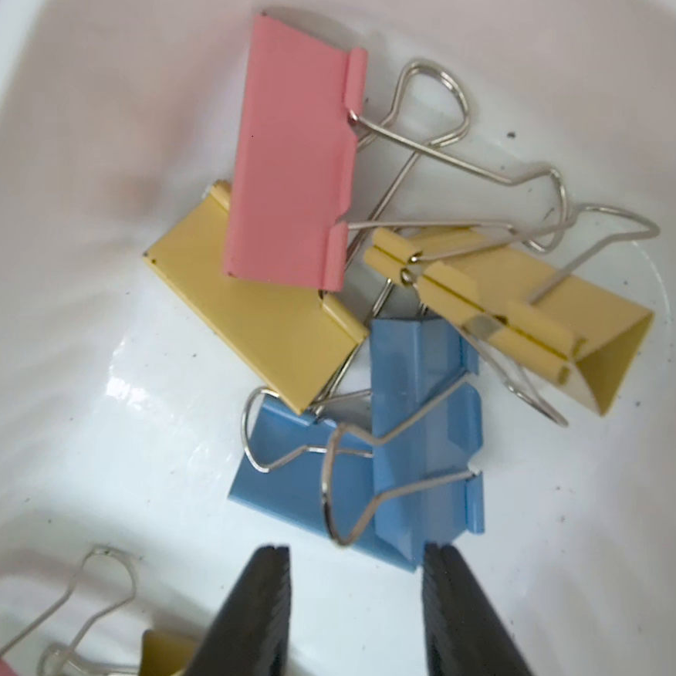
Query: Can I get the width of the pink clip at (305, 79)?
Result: Roughly 2.4 centimetres.
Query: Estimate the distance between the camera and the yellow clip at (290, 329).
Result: Depth: 11.9 centimetres.
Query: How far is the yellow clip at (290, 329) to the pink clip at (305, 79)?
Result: They're about 5.1 centimetres apart.
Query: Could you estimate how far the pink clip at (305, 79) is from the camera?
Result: Its depth is about 10.5 centimetres.
